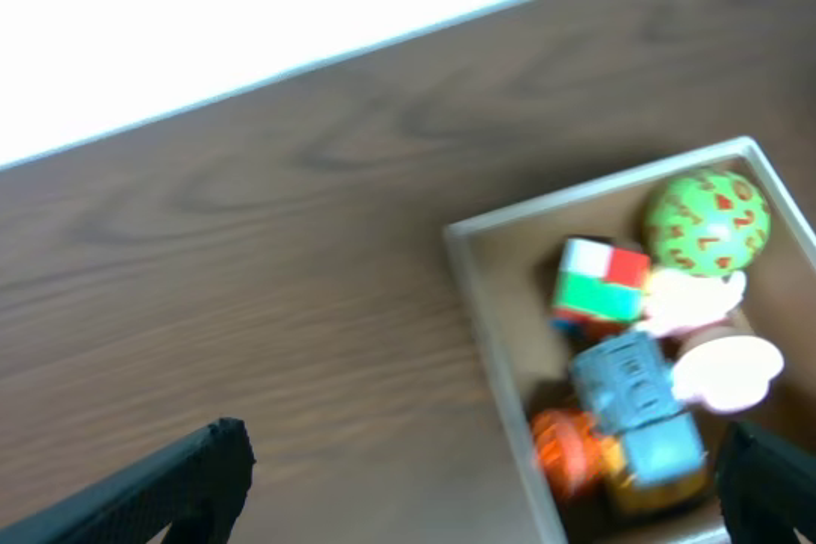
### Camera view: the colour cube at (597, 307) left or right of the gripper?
Right.

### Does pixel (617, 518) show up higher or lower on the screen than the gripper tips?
Lower.

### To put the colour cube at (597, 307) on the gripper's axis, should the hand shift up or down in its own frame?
Down.

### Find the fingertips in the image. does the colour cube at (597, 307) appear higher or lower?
Higher.

